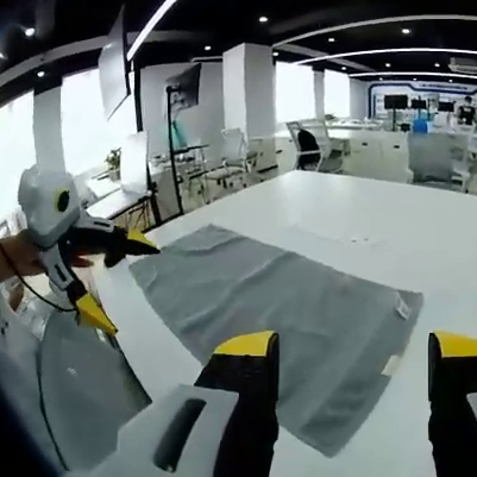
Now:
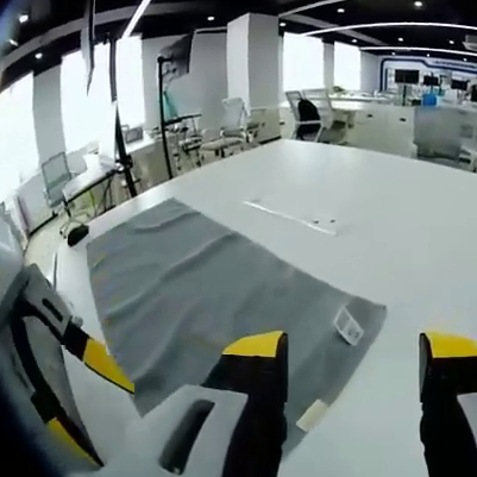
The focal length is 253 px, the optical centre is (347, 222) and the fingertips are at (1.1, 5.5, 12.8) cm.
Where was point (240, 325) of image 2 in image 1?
[321, 317]
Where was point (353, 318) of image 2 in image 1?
[403, 301]
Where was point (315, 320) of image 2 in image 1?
[375, 308]
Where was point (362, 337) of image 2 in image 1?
[409, 314]
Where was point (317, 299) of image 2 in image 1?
[373, 294]
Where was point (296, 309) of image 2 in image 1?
[360, 302]
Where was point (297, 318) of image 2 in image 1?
[362, 308]
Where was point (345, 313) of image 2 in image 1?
[399, 298]
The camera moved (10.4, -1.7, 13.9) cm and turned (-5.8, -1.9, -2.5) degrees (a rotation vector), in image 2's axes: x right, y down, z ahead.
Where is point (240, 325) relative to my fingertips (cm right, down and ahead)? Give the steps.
Match in image 1: (321, 317)
Lens distortion: too large to triangulate
Estimated depth: about 29.4 cm
Right of the camera: about -14.1 cm
Down from the camera: about 13.7 cm
From the fingertips = (right, down, depth) - fingertips = (-14.1, 13.7, 29.4) - (1.1, 5.5, 12.8) = (-15.2, 8.2, 16.6) cm
If I closed now, would that point be between the fingertips? no
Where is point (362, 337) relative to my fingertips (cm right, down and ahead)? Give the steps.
Match in image 1: (409, 314)
Lens distortion: too large to triangulate
Estimated depth: about 29.1 cm
Right of the camera: about 1.9 cm
Down from the camera: about 14.3 cm
From the fingertips = (right, down, depth) - fingertips = (1.9, 14.3, 29.1) - (1.1, 5.5, 12.8) = (0.8, 8.8, 16.3) cm
If I closed now, would that point be between the fingertips? no
